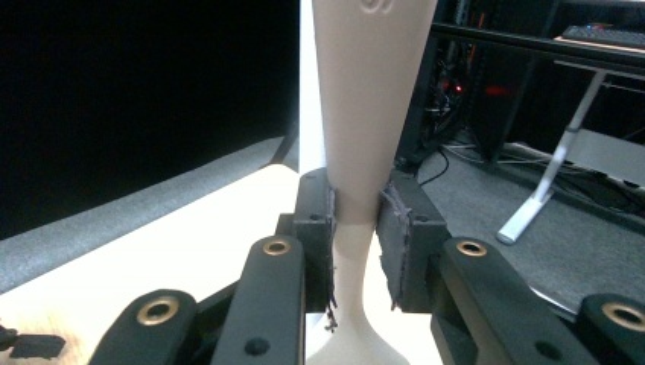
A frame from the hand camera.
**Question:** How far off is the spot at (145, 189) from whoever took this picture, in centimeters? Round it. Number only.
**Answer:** 154

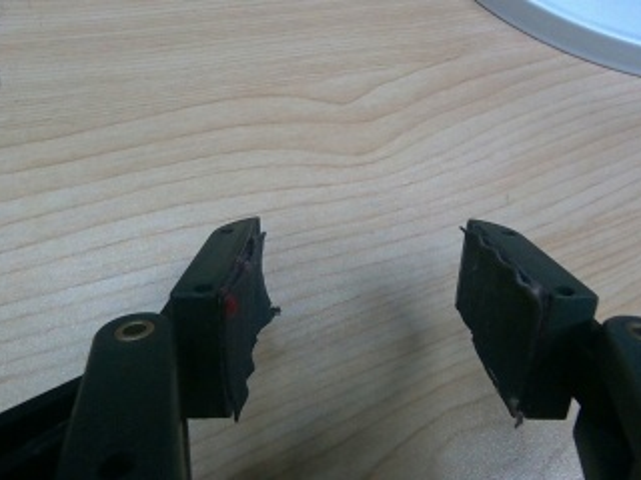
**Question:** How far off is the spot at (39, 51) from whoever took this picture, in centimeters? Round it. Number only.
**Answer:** 16

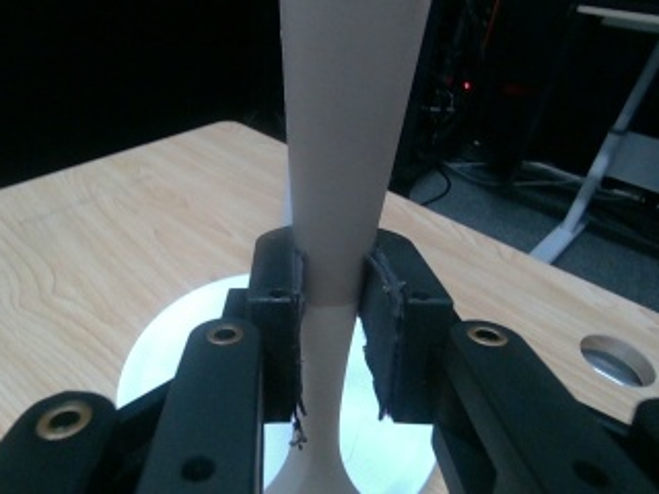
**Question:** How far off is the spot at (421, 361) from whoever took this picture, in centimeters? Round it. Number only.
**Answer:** 8

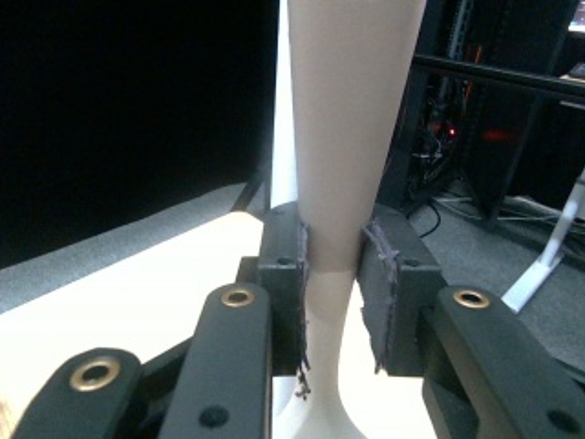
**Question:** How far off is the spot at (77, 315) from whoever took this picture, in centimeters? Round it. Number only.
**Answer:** 49

